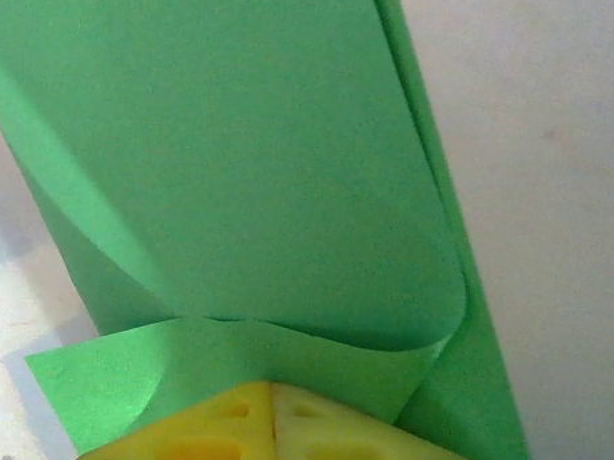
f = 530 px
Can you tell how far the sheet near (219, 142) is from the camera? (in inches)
I'd estimate 2.9 in.

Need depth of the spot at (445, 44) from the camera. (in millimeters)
Roughly 50 mm.

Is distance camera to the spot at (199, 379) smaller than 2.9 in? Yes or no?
No.

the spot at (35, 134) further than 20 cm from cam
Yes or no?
No.

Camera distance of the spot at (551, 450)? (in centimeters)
That's 6.3 cm.

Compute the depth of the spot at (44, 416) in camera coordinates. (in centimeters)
It's about 19.4 cm away.

